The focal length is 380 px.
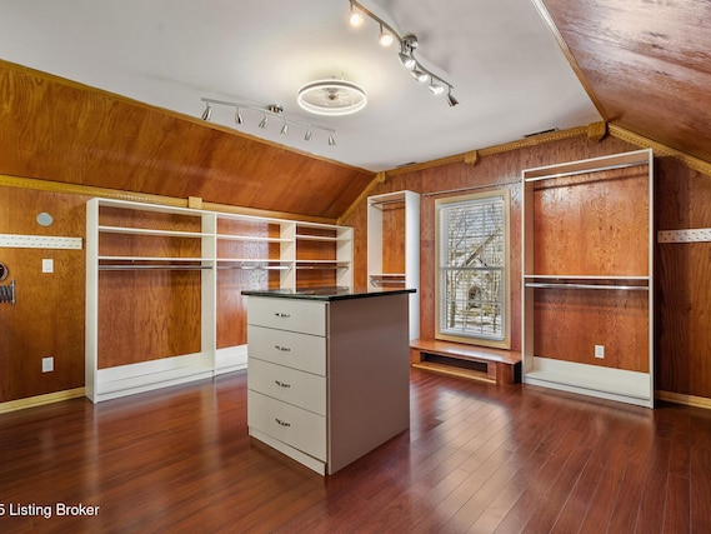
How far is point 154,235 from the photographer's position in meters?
4.28

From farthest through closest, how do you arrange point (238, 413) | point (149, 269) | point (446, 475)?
point (149, 269), point (238, 413), point (446, 475)

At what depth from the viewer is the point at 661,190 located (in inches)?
138

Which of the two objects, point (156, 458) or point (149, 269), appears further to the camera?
point (149, 269)

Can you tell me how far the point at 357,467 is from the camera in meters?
2.33

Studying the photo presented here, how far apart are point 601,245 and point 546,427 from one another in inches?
76.9

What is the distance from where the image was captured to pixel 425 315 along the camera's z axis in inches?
201

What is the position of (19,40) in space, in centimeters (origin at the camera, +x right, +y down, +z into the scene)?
(-200, -135, 230)

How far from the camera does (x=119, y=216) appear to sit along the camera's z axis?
13.2 feet

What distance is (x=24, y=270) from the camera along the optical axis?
11.2 ft

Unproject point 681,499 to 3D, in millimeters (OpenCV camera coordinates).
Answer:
(1699, 1210, 1983)

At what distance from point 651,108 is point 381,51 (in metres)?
2.05

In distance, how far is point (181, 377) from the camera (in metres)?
4.07

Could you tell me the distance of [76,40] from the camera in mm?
2307

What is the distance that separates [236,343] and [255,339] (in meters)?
2.57

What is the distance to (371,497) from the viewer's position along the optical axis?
203 cm

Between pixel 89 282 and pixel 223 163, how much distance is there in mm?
1779

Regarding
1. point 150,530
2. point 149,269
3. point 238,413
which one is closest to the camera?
point 150,530

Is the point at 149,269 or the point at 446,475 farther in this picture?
the point at 149,269

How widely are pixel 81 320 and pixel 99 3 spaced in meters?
2.91

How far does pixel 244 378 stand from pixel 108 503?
2.31m

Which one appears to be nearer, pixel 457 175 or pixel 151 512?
pixel 151 512

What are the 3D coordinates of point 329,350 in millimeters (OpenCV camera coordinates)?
(-151, 482, 2210)
